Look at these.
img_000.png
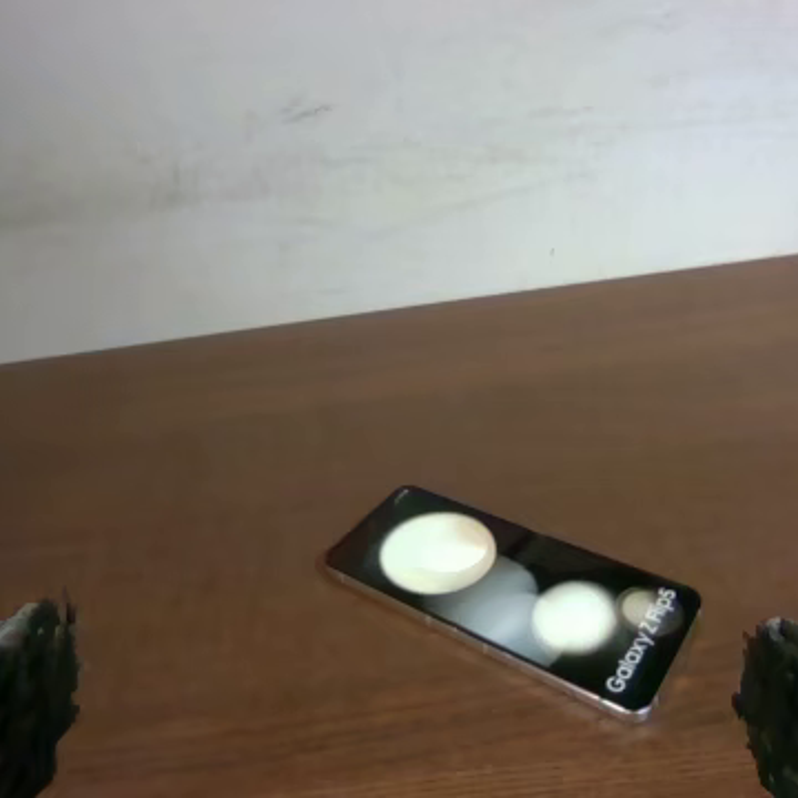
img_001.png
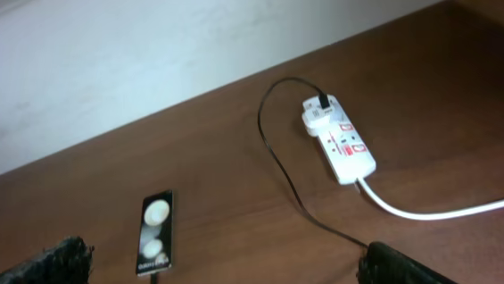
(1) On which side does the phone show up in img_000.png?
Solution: right
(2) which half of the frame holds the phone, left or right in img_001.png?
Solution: left
